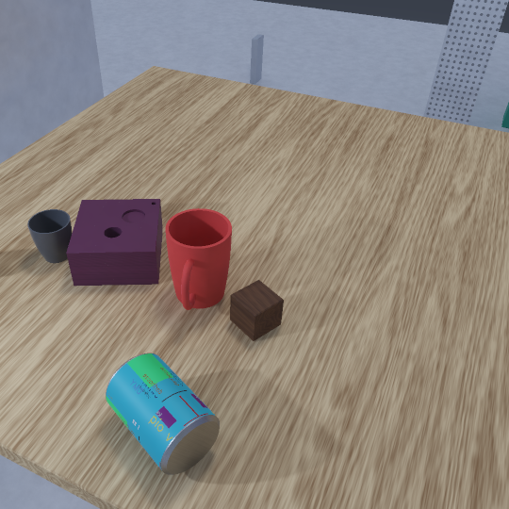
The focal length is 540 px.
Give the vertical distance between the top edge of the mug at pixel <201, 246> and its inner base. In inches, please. 4.3 inches
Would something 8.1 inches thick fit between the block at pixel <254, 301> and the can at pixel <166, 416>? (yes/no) no
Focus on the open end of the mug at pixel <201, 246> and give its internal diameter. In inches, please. 3.0 inches
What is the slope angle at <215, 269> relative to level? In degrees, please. 87°
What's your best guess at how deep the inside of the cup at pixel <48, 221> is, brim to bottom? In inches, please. 2.2 inches
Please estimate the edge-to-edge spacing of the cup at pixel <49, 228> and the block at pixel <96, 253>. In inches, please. 0.3 inches
